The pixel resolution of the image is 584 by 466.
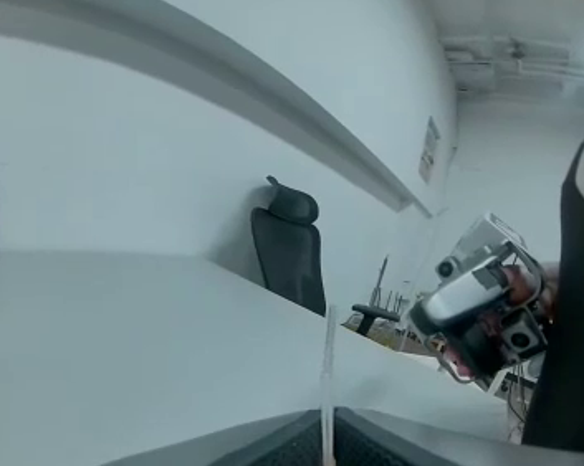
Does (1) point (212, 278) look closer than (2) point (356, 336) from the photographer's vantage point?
No

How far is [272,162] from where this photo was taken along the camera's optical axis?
1062mm

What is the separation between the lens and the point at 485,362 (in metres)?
0.164

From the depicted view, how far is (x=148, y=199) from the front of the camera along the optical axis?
2.491 feet

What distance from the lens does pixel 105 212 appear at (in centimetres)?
67.5

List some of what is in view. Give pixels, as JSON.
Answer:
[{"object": "card", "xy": [326, 372]}]

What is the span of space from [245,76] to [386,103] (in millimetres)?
836

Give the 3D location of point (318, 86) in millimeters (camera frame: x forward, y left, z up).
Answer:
(968, -90, 586)

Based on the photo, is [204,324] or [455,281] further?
[204,324]

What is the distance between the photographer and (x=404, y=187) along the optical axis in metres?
1.731

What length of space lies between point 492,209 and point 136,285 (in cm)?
270.9

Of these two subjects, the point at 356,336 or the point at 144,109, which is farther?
the point at 144,109

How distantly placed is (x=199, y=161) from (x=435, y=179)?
2110 millimetres

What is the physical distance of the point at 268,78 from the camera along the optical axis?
0.878m

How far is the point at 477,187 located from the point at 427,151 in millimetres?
774

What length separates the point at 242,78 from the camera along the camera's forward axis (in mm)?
892

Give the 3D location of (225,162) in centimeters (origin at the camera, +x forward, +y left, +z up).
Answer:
(92.3, 23.8, 25.7)

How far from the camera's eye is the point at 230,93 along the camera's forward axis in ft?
2.892
